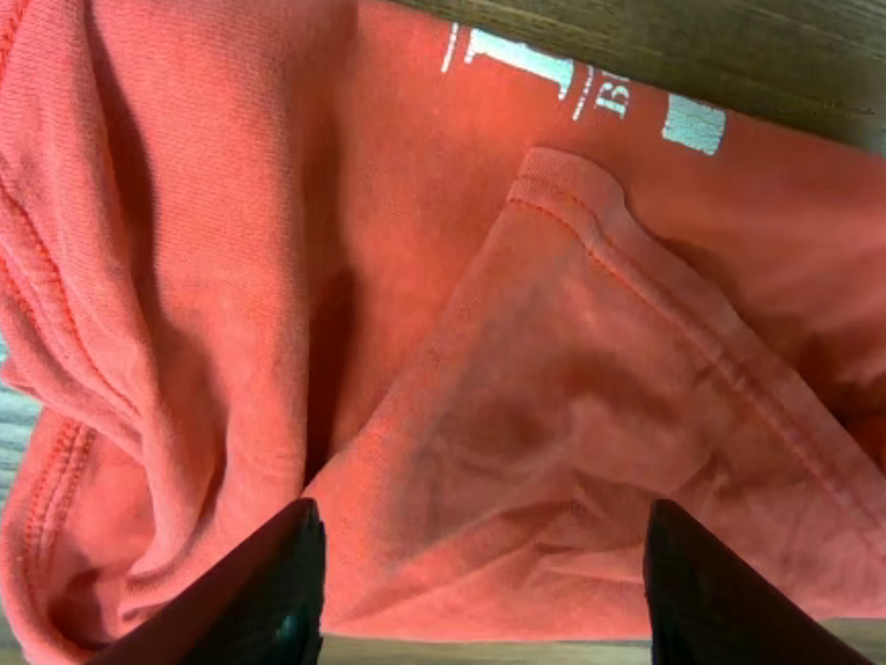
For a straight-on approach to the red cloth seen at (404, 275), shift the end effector 1.9 cm left and 1.1 cm up.
